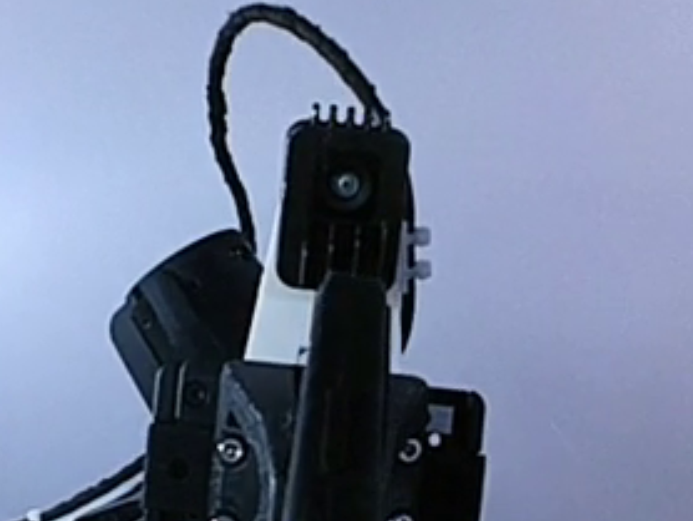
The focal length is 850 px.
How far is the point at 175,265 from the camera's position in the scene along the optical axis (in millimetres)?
324

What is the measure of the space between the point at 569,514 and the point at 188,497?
538mm

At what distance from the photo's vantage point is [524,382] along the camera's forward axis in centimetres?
71.0

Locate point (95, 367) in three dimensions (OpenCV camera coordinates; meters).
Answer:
(-0.205, 0.085, 0.668)

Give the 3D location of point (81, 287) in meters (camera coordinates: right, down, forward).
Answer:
(-0.218, 0.020, 0.674)

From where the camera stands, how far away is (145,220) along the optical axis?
687mm

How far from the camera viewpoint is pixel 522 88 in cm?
73.9

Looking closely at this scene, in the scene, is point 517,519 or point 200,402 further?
point 517,519

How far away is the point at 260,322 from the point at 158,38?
18.20 inches

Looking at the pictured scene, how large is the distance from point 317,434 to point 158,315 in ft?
0.781

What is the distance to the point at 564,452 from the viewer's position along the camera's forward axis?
70.7cm

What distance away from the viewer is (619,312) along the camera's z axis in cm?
72.7

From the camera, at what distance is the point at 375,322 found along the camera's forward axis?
0.115m

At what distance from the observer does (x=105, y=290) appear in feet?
2.220

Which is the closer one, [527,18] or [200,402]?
[200,402]

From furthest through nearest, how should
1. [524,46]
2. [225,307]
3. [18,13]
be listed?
[524,46] → [18,13] → [225,307]

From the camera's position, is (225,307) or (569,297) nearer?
(225,307)

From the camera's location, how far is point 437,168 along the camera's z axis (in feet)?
2.366

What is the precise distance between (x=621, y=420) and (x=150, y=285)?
0.522 meters

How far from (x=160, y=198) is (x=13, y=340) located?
0.171 meters

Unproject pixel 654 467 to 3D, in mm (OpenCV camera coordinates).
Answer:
(281, 179, 715)

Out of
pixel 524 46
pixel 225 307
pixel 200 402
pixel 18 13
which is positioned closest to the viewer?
pixel 200 402

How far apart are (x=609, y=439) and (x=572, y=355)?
0.083 metres
